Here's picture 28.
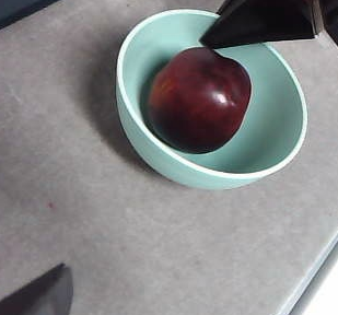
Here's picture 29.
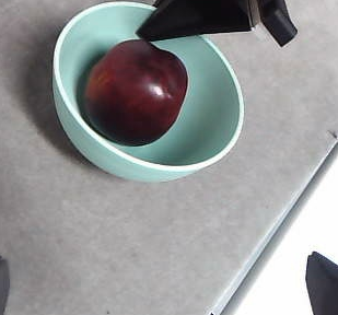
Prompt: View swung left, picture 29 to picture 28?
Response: yes

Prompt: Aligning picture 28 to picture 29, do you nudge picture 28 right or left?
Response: left

